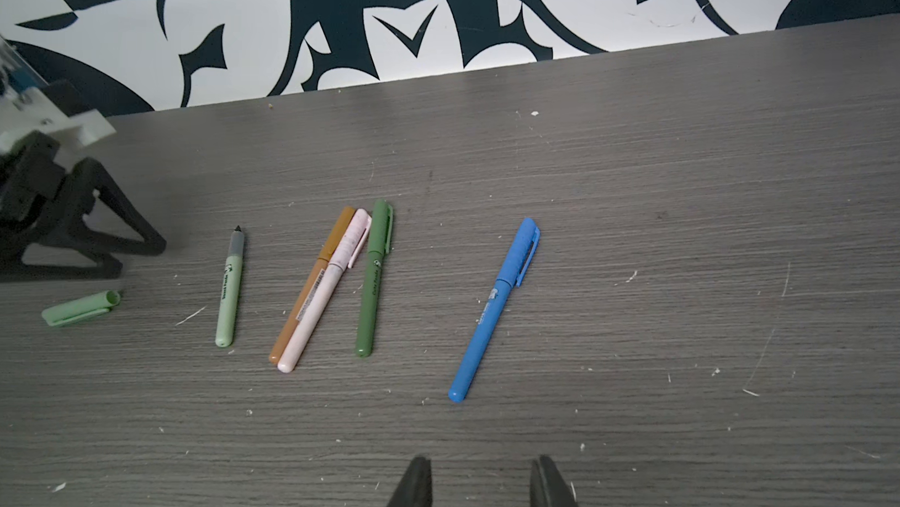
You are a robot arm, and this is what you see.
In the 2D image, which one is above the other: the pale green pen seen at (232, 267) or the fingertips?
the pale green pen seen at (232, 267)
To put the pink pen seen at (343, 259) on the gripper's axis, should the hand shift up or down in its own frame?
down
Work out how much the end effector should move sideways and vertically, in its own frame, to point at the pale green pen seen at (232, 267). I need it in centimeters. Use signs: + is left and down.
[20.7, 5.8]
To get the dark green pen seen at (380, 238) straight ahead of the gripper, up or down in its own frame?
down
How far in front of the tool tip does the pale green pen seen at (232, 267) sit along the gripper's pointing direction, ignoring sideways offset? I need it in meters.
0.219
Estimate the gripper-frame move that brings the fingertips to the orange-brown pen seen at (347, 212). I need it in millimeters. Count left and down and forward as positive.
[117, 25, 253]
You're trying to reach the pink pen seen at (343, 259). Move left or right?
left
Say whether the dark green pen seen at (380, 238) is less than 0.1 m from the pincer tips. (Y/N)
N
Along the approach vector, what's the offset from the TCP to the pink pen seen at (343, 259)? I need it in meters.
0.208
